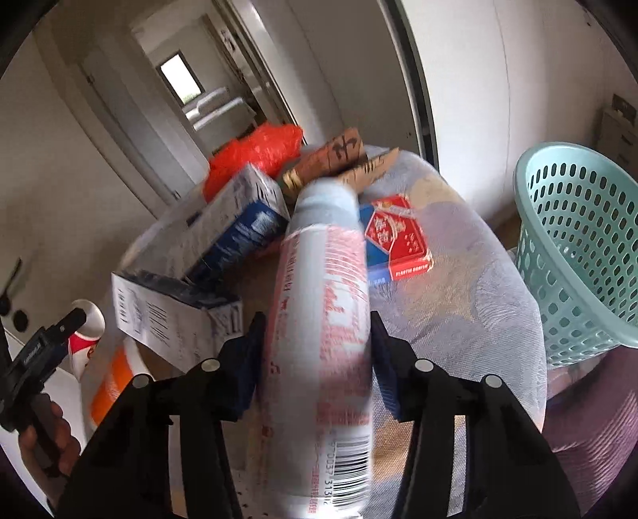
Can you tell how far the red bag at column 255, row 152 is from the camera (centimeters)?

22.4 cm.

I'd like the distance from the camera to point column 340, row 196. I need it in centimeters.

15.0 cm.

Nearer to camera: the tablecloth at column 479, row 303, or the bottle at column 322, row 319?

The bottle.

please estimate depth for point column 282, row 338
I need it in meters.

0.093 m.

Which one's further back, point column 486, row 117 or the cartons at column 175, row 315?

Point column 486, row 117.

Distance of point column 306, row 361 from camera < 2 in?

No.

